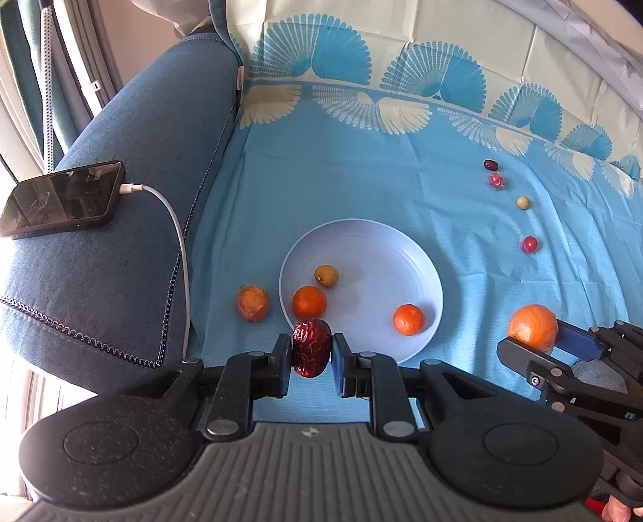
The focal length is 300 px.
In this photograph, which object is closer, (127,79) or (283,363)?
(283,363)

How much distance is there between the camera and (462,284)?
374mm

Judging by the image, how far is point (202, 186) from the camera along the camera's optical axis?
0.398 m

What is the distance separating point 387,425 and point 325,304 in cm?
26.9

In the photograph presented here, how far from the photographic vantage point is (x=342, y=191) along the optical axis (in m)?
0.453

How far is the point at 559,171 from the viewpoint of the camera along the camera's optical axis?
54.0cm

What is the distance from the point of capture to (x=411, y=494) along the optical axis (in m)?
0.040

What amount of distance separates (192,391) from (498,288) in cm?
41.8

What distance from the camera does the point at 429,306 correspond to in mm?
343

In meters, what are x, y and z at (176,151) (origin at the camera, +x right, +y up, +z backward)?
(-0.170, 0.145, -0.323)

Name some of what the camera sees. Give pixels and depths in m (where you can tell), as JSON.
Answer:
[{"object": "pale blue plate", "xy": [382, 257], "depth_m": 0.384}, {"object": "phone", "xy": [60, 199], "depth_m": 0.206}, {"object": "tan longan", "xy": [326, 275], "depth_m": 0.349}, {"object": "white charging cable", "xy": [183, 253]}, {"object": "red cherry tomato", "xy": [529, 243], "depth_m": 0.398}, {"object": "wrapped red fruit", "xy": [496, 180], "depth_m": 0.468}]

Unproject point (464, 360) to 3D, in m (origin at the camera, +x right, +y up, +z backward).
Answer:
(0.182, -0.110, -0.314)

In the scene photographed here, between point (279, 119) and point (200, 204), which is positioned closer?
point (200, 204)

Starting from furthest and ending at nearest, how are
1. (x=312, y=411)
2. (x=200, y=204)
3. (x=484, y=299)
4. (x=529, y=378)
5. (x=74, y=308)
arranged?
(x=200, y=204)
(x=484, y=299)
(x=312, y=411)
(x=74, y=308)
(x=529, y=378)

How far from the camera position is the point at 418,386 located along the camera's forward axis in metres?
0.090

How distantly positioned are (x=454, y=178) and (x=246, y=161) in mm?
369

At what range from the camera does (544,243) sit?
421 mm

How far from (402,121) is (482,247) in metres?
0.328
